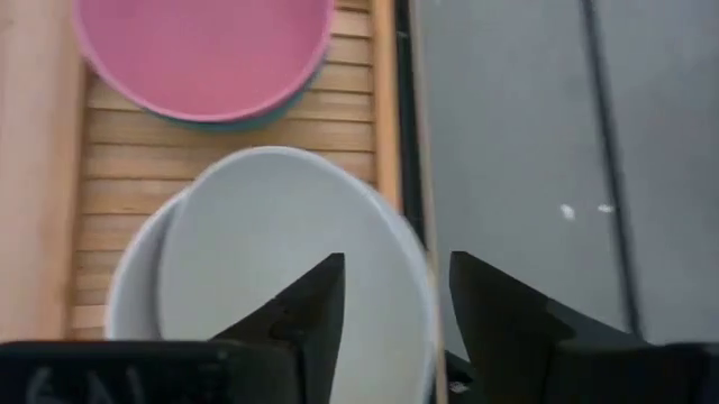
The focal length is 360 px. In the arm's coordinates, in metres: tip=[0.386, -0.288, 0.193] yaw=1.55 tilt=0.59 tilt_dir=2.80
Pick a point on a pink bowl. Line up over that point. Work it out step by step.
Pink bowl: at (208, 60)
Where the gripper would land: (326, 271)
Gap right in the picture ≈ -0.092 m
Gap up in the picture ≈ 0.144 m
Picture right, in the arm's axes = (cos(yaw), sin(yaw)) = (cos(1.55), sin(1.55)) = (0.021, 1.000)
Picture up, in the arm's axes = (-sin(yaw), cos(yaw)) = (-1.000, 0.021)
Move = gap right × picture right + gap up × picture up = -0.092 × (0.021, 1.000) + 0.144 × (-1.000, 0.021) = (-0.146, -0.089) m
New position = tip + move = (0.386, -0.288) + (-0.146, -0.089) = (0.240, -0.377) m
Distance to move = √((-0.146)² + (-0.089)²) = 0.171 m
Lined up before the move (within 0.02 m)? 0.171 ≥ 0.02, so no
